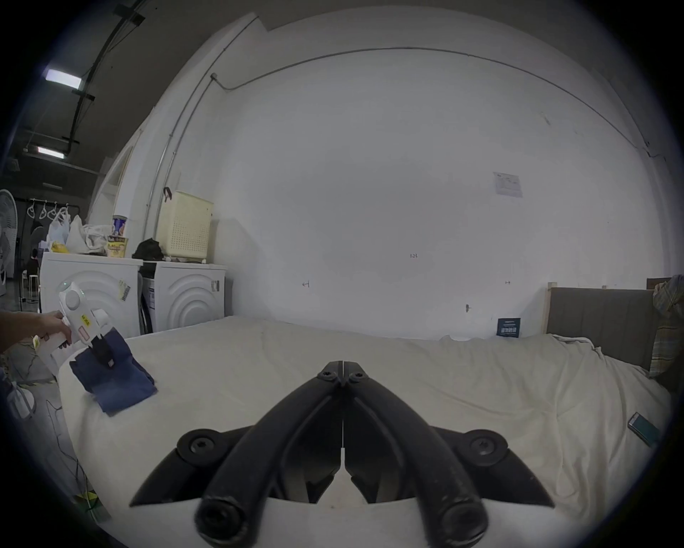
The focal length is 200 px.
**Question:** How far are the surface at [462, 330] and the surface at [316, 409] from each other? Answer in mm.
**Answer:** My estimate is 1206 millimetres.

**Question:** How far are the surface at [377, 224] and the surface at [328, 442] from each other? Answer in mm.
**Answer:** My estimate is 1166 millimetres.

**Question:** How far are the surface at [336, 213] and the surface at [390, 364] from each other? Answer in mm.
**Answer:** My estimate is 914 millimetres.

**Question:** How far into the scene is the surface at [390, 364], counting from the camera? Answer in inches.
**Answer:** Approximately 25.9 inches.

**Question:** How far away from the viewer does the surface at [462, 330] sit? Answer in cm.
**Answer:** That's 100.5 centimetres.

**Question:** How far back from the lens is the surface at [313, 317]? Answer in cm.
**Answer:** Estimated at 123.2 centimetres.

